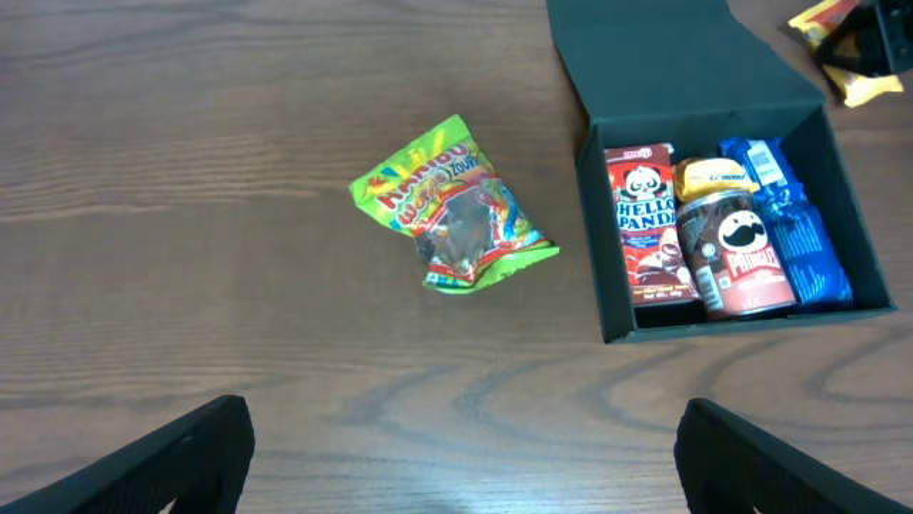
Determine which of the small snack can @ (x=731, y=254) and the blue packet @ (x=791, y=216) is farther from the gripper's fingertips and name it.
the blue packet
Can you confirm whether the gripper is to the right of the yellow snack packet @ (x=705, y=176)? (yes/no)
no
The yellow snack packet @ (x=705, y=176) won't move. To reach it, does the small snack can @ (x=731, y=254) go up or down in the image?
up
